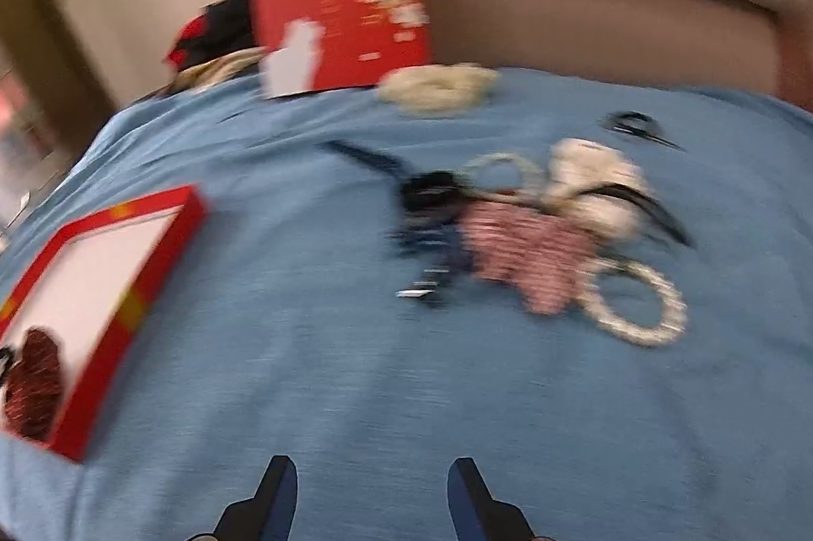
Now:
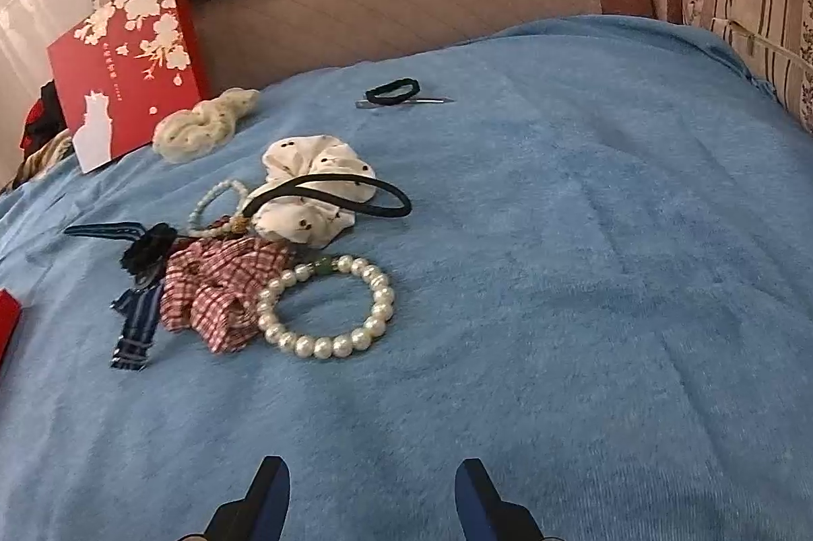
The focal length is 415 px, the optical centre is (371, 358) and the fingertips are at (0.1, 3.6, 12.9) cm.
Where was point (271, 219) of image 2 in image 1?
[608, 213]
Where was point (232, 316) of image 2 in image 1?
[559, 284]
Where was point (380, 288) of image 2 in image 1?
[673, 298]
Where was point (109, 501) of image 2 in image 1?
[400, 439]
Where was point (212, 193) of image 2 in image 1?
[488, 160]
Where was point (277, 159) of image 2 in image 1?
[587, 158]
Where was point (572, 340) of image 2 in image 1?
[795, 381]
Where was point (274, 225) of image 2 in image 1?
[608, 219]
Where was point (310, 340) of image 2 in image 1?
[623, 326]
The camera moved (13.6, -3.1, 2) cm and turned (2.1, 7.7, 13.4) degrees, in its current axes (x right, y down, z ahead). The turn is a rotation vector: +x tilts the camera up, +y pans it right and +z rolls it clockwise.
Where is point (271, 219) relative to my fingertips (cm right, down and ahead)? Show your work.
Match in image 1: (608, 213)
Lens distortion: too large to triangulate
Depth ≈ 20.5 cm
Right of the camera ≈ -5.3 cm
Down from the camera ≈ -7.3 cm
From the fingertips = (right, down, depth) - fingertips = (-5.3, -7.3, 20.5) - (0.1, 3.6, 12.9) = (-5.4, -10.9, 7.6) cm
Between the fingers? no
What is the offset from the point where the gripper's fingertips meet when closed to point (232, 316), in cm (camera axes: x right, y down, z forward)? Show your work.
Match in image 1: (559, 284)
Lens distortion: too large to triangulate
Depth ≈ 20.4 cm
Right of the camera ≈ -7.1 cm
Down from the camera ≈ -2.2 cm
From the fingertips = (right, down, depth) - fingertips = (-7.1, -2.2, 20.4) - (0.1, 3.6, 12.9) = (-7.2, -5.8, 7.5) cm
Between the fingers? no
